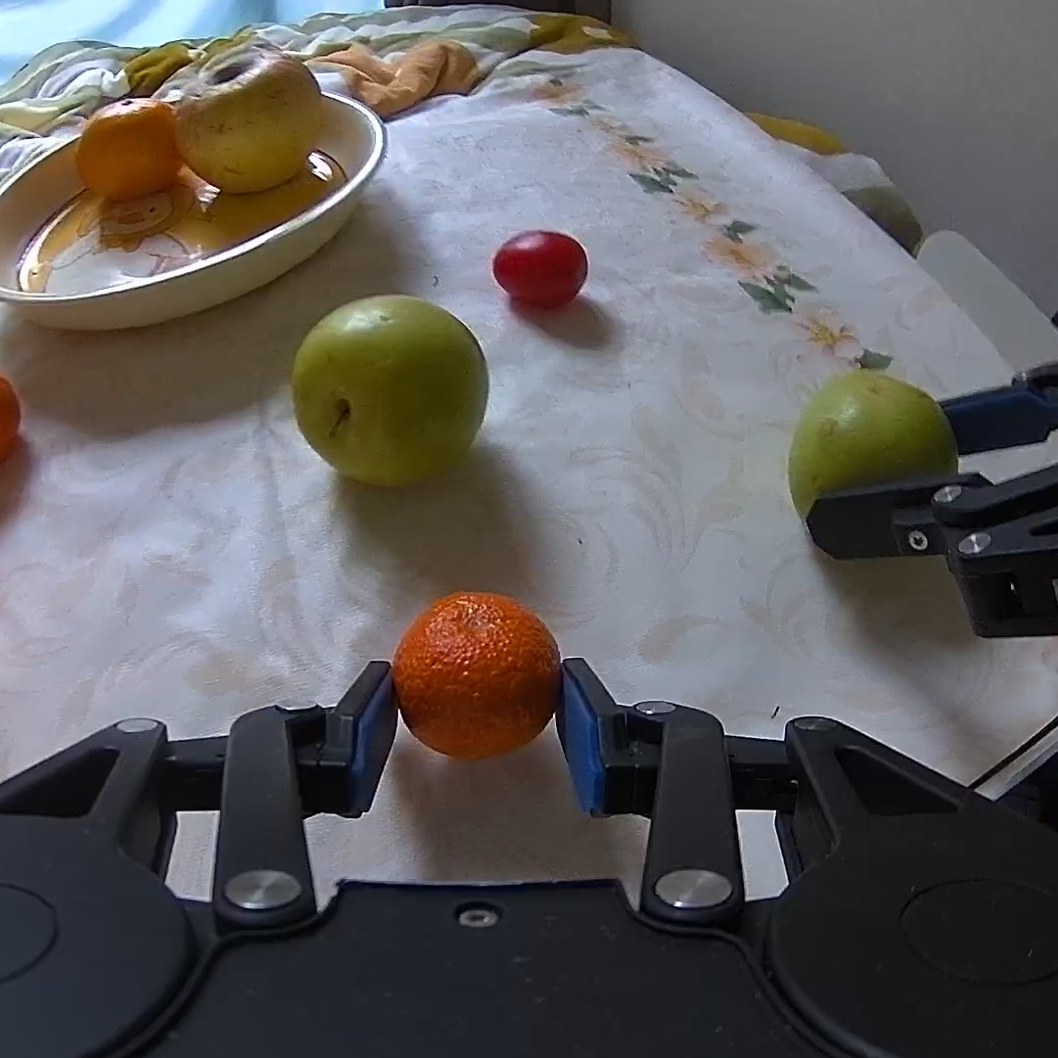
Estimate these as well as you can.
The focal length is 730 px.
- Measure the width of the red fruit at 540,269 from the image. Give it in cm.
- Approximately 3 centimetres.
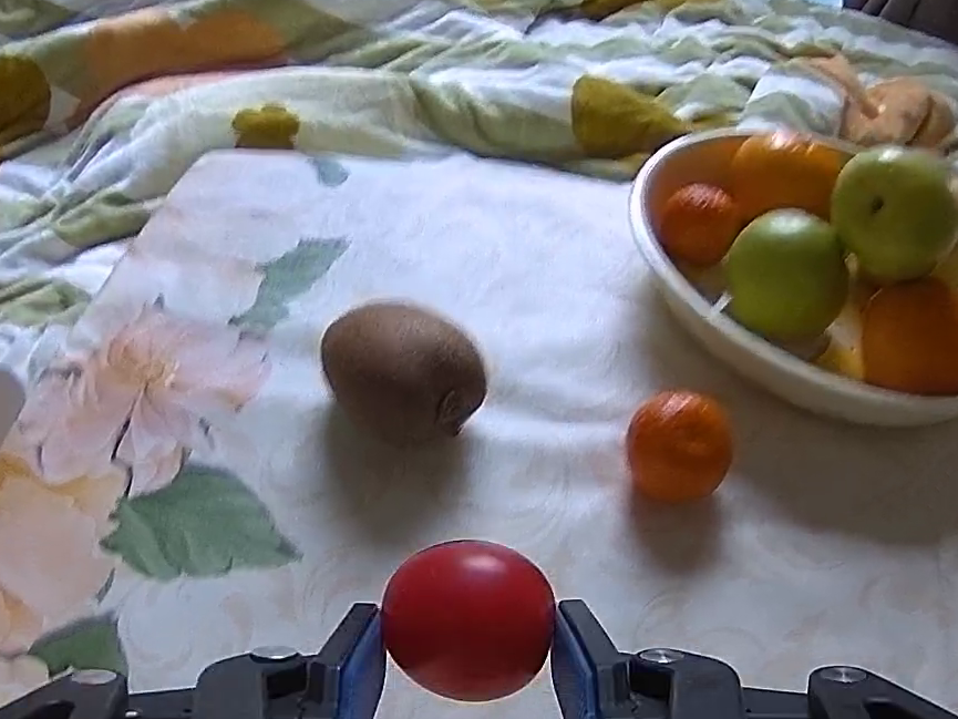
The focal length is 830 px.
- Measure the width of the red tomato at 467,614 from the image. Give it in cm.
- Approximately 3 centimetres.
